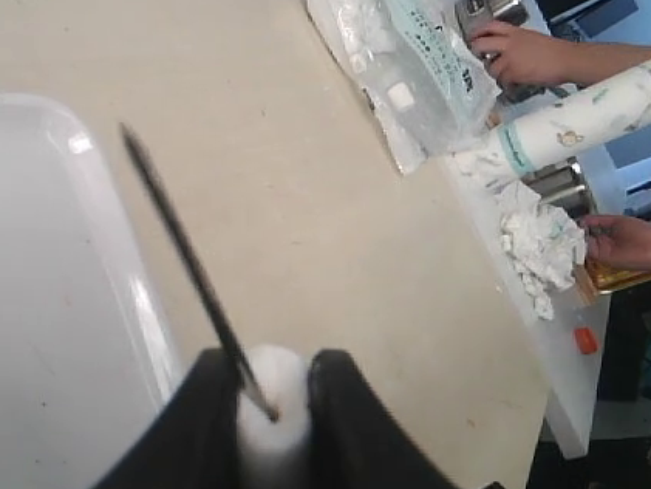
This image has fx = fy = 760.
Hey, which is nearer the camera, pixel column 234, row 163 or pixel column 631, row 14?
pixel column 234, row 163
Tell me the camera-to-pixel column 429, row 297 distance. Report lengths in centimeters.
68.1
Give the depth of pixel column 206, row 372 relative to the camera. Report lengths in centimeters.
10.5
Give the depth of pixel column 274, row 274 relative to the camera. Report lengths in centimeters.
48.1
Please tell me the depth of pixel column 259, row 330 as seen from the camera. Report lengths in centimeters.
44.3
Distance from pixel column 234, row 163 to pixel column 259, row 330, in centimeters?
11.7
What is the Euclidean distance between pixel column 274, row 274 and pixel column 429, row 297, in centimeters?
23.6
